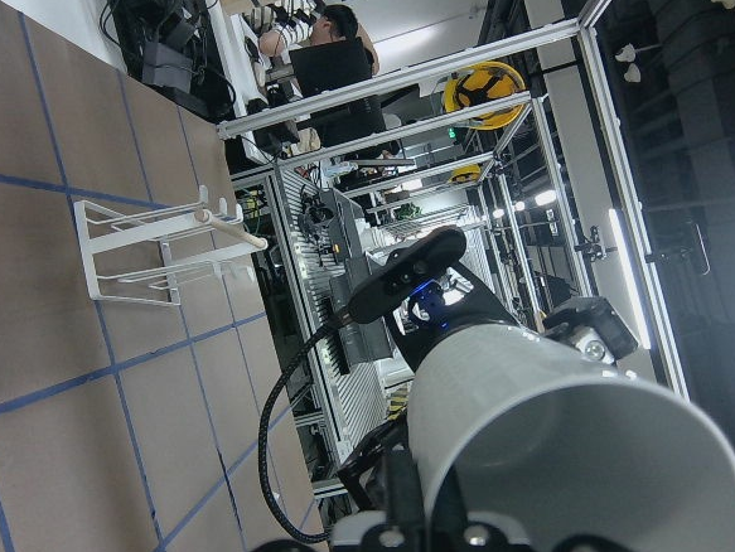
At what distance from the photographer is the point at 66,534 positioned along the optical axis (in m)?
0.598

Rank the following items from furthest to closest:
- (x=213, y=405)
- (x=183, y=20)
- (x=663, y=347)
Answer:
(x=663, y=347), (x=183, y=20), (x=213, y=405)

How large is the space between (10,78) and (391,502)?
76.7cm

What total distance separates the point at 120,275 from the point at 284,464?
655 mm

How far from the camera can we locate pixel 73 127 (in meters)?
0.808

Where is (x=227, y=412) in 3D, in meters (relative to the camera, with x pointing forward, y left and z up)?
(1.068, 0.255, -0.250)

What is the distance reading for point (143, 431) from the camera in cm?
78.3

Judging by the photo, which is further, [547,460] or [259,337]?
[259,337]

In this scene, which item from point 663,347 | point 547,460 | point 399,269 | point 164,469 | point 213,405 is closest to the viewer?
point 547,460

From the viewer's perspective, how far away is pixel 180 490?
839 mm

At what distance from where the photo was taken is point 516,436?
221 millimetres

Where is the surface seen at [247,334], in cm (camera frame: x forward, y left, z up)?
(128.0, 26.2, -12.8)

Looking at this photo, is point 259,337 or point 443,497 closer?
point 443,497

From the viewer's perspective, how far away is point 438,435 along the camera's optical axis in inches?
5.74

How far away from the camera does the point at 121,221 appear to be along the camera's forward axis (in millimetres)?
858

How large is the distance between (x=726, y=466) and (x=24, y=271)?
68.0 centimetres

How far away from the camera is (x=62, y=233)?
72.1 centimetres

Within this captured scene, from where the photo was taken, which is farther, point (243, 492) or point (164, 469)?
point (243, 492)

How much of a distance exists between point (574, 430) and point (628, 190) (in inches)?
50.05

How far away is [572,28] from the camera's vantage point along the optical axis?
4.391 ft

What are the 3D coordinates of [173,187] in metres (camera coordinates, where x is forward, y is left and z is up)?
(1.088, 0.360, 0.165)

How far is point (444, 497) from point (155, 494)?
74.9 centimetres

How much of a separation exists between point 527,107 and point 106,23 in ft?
4.545
